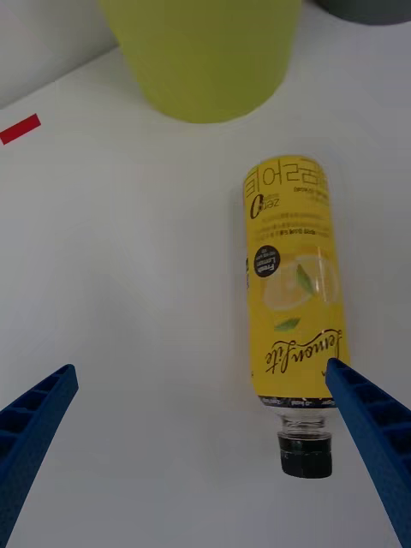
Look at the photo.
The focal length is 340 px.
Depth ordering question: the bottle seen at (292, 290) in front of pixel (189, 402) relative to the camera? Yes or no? yes
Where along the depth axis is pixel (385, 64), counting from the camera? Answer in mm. 327 mm
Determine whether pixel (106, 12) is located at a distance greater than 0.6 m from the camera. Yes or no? no
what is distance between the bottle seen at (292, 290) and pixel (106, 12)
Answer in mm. 259 mm
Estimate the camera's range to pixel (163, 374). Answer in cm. 25.6 cm
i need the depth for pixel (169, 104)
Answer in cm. 32.1 cm
